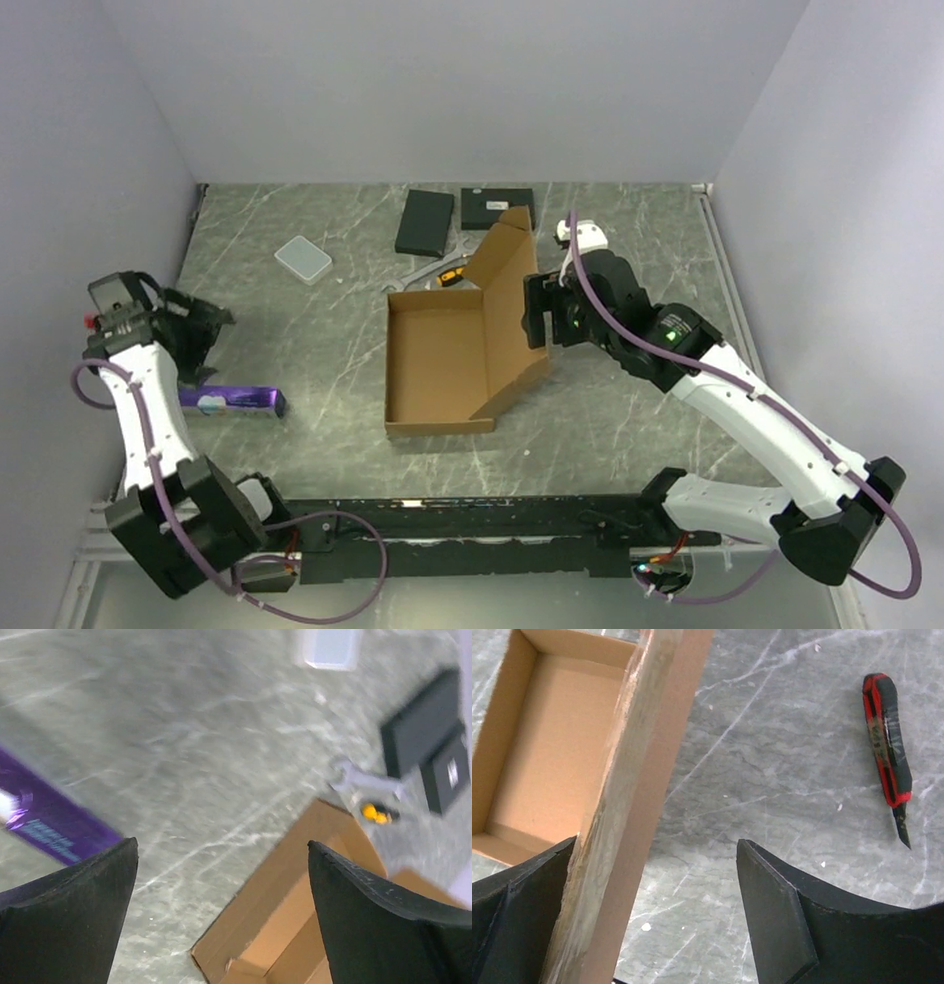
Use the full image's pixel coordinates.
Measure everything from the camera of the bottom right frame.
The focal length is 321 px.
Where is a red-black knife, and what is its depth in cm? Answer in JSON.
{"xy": [887, 740], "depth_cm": 33.1}
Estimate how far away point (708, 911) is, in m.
0.375
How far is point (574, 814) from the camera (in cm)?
40.0
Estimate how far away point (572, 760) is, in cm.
40.3
